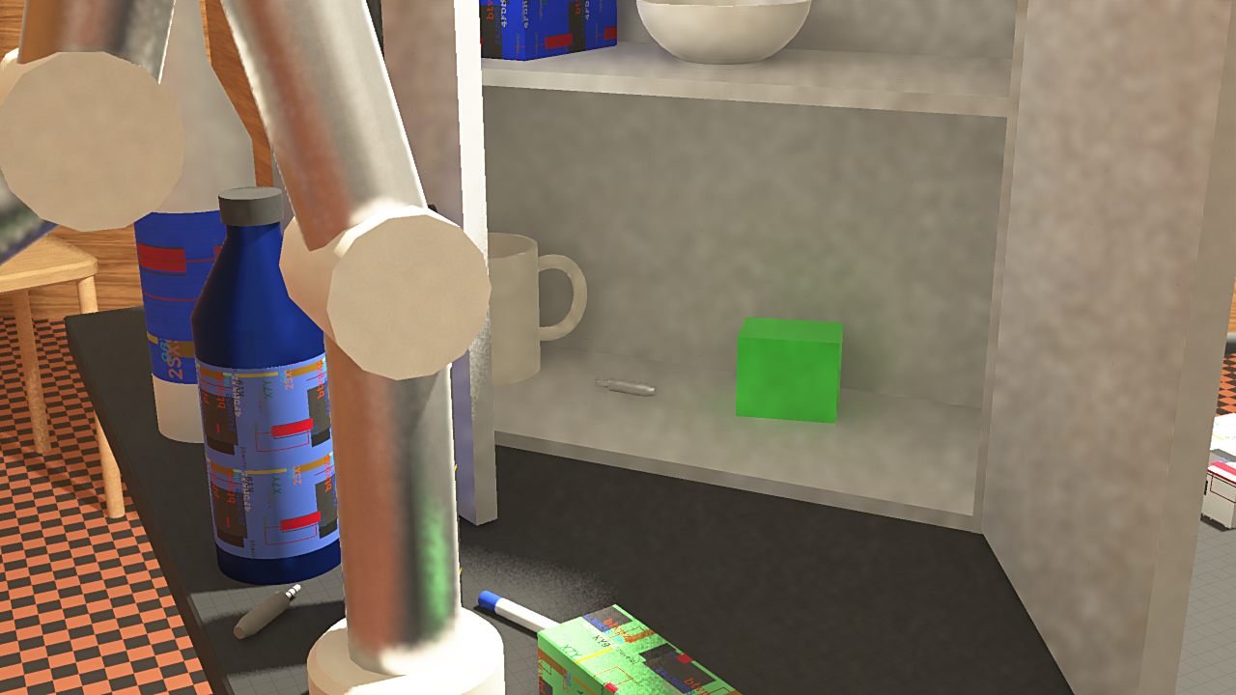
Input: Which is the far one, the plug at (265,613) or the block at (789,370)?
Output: The block
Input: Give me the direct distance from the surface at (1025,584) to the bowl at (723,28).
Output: 34.4 centimeters
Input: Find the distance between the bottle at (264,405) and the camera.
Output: 65.6 centimeters
